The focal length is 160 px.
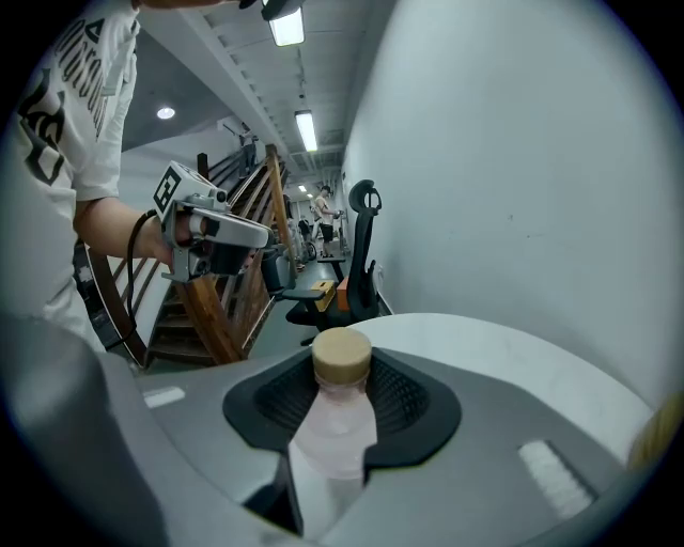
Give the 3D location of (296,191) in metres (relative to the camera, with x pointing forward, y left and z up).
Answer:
(4.375, 1.385, 2.309)

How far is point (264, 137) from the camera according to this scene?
6.430 feet

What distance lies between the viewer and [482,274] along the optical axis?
0.427 meters

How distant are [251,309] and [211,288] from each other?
787 millimetres

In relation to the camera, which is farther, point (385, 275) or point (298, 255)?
point (298, 255)

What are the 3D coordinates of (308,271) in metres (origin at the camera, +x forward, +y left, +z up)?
(3.339, 0.743, -0.035)

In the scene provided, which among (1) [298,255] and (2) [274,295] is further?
(1) [298,255]

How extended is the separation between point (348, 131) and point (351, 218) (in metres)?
1.593

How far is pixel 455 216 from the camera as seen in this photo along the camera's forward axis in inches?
20.32

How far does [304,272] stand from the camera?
3284 millimetres

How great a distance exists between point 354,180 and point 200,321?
255.3 centimetres

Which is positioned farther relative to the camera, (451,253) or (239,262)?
(451,253)

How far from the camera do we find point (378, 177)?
1.281m

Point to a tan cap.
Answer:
[342,356]

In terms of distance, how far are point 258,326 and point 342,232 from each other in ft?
10.729

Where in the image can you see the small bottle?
(332, 422)

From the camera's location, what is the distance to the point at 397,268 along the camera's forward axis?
121.6cm

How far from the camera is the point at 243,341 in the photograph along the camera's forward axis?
1256 millimetres

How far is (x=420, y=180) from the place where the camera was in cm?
69.7
